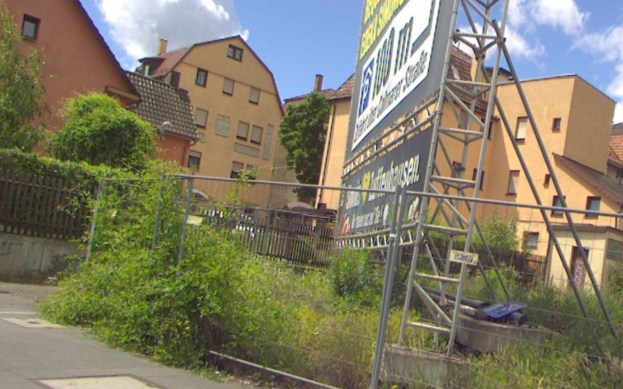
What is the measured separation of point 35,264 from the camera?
596 inches

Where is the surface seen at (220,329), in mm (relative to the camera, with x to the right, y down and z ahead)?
(-916, 1371, 7276)

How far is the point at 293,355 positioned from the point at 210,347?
99cm

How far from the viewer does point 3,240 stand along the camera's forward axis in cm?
1472

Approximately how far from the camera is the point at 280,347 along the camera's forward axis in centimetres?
691

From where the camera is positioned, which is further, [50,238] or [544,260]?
[544,260]

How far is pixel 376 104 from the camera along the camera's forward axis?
10.9 meters

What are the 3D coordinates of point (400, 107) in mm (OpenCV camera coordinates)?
(1214, -1125, 9185)

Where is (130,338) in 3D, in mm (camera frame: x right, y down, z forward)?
(-1988, 1578, 8041)

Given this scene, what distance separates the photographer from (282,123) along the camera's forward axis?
52.0 metres

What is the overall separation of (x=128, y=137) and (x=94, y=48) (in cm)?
1108

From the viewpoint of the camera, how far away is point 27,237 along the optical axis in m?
15.1

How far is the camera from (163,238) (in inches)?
335

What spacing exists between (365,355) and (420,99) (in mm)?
3037

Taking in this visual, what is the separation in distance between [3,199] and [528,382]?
12.5m

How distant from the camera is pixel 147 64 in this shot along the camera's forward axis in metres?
57.5

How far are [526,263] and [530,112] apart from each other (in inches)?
830

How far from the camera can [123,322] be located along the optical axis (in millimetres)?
8327

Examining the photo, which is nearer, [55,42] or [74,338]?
[74,338]

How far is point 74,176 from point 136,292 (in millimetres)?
8709

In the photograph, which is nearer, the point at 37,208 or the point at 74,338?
the point at 74,338

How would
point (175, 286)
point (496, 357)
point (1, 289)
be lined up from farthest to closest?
point (1, 289) → point (175, 286) → point (496, 357)

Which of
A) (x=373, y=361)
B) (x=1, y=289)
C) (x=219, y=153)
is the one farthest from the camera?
(x=219, y=153)
